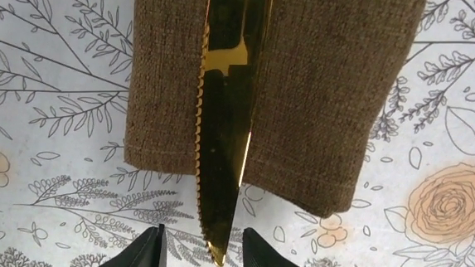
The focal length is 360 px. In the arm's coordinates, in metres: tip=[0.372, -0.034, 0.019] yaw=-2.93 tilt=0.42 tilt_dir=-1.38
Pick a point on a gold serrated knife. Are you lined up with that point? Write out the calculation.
Gold serrated knife: at (227, 142)
Where the gripper would land: (202, 231)
Error right in the picture ≈ 0.008 m
Error up in the picture ≈ 0.044 m
Picture right, in the arm's axes = (cos(yaw), sin(yaw)) = (cos(-2.93), sin(-2.93)) = (-0.978, -0.210)
Picture up, in the arm's axes = (-sin(yaw), cos(yaw)) = (0.210, -0.978)
Move = error right * picture right + error up * picture up = 0.008 * (-0.978, -0.210) + 0.044 * (0.210, -0.978) = (0.001, -0.045) m
Goal = tip + move = (0.372, -0.034) + (0.001, -0.045) = (0.373, -0.079) m
Length of the move = sqrt(0.001^2 + (-0.045)^2) = 0.045 m
Lined up (within 0.02 m)? 0.045 >= 0.02, so no
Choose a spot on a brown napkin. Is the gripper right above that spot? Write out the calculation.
Brown napkin: at (344, 83)
Where the gripper would land: (202, 231)
Error right in the picture ≈ 0.041 m
Error up in the picture ≈ 0.065 m
Picture right, in the arm's axes = (cos(yaw), sin(yaw)) = (cos(-2.93), sin(-2.93)) = (-0.978, -0.210)
Picture up, in the arm's axes = (-sin(yaw), cos(yaw)) = (0.210, -0.978)
Move = error right * picture right + error up * picture up = 0.041 * (-0.978, -0.210) + 0.065 * (0.210, -0.978) = (-0.026, -0.072) m
Goal = tip + move = (0.372, -0.034) + (-0.026, -0.072) = (0.346, -0.106) m
Length of the move = sqrt((-0.026)^2 + (-0.072)^2) = 0.077 m
Lined up (within 0.02 m)? 0.077 >= 0.02, so no
